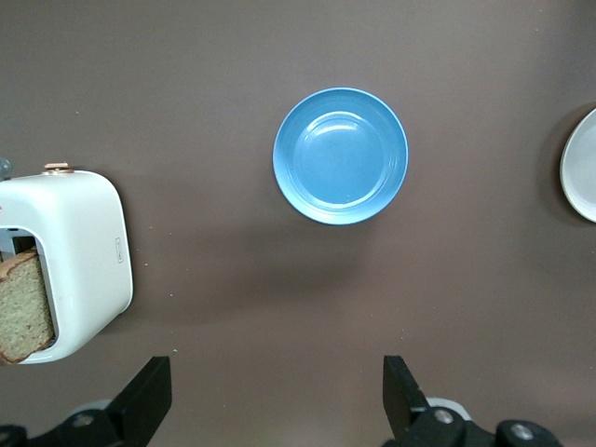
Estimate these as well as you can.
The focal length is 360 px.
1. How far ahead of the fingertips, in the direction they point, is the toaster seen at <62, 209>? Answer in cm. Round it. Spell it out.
Twenty-six centimetres.
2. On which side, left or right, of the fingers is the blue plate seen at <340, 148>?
Right.
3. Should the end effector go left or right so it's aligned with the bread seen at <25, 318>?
Left.
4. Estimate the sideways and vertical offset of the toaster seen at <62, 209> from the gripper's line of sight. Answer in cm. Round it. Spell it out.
Twenty-seven centimetres left, six centimetres up.
